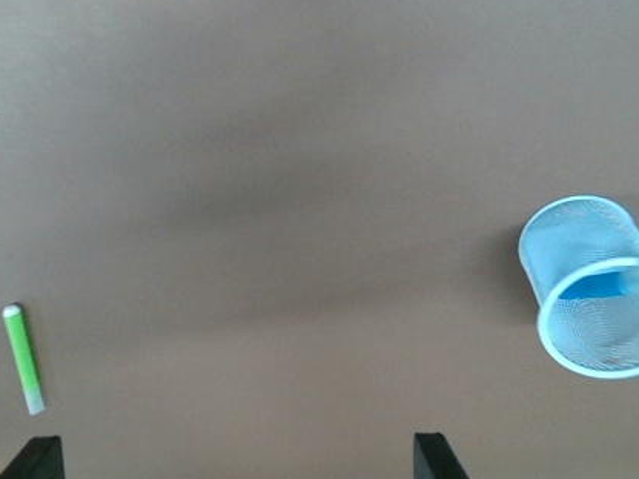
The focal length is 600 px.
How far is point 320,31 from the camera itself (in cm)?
41.3

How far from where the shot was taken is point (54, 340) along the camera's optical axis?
22.75 inches

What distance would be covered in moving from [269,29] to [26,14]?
0.621ft

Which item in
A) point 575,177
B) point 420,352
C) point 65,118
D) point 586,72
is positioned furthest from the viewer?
point 420,352

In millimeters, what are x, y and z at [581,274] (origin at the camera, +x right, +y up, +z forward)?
(156, -20, 365)

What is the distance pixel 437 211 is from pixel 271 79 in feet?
0.528

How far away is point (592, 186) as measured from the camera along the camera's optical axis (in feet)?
1.443

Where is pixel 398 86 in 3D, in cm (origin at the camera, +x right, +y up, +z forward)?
(5.6, 10.9, 42.4)

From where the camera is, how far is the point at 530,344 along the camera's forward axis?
508mm

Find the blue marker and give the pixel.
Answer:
(592,286)

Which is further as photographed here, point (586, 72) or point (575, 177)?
point (575, 177)

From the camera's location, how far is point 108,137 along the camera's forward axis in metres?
0.471

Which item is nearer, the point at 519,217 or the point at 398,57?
the point at 398,57

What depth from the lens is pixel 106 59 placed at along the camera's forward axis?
1.447 feet

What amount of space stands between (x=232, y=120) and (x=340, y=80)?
0.288ft

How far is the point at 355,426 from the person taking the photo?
0.575 m

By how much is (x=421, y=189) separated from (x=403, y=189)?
0.014 m

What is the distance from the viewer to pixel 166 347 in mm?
563
